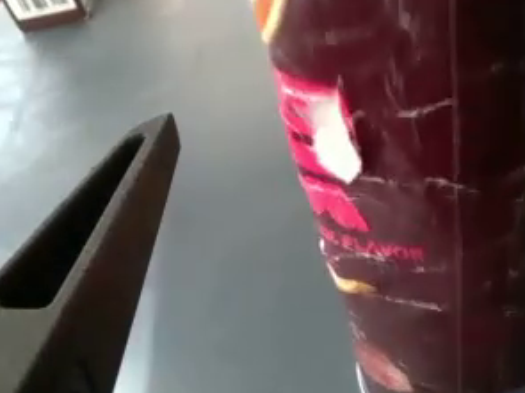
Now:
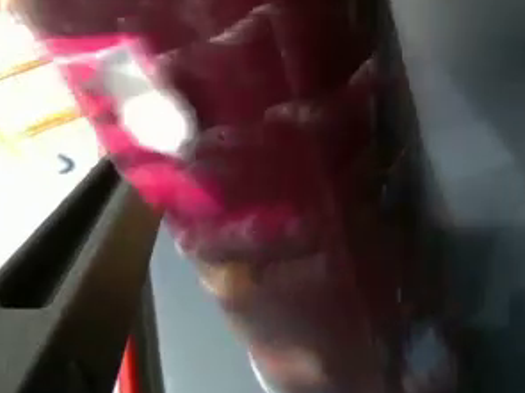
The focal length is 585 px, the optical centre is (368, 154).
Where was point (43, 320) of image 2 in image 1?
on the gripper
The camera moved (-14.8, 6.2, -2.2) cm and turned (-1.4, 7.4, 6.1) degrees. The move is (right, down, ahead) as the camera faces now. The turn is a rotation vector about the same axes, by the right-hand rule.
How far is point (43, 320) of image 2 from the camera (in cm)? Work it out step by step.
Same point in image 1: it moves with the camera, so can't triangulate
Estimated depth ~ 7.5 cm
